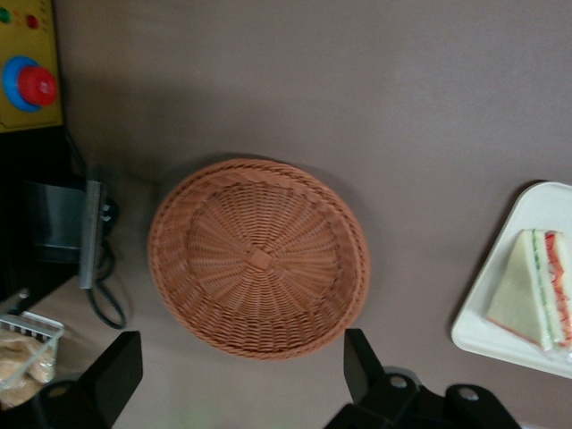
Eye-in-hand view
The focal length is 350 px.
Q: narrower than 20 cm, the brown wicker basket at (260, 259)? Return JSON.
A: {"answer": false}
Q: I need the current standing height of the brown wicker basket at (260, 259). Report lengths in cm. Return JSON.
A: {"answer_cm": 6.0}
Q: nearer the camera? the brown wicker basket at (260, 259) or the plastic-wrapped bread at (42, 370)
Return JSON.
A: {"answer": "brown wicker basket"}
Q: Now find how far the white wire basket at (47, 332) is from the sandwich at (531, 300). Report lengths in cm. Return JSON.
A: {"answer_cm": 72.6}
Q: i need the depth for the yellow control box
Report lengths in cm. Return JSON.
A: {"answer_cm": 37.4}
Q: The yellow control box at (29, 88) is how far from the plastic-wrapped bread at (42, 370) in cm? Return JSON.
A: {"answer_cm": 46.7}
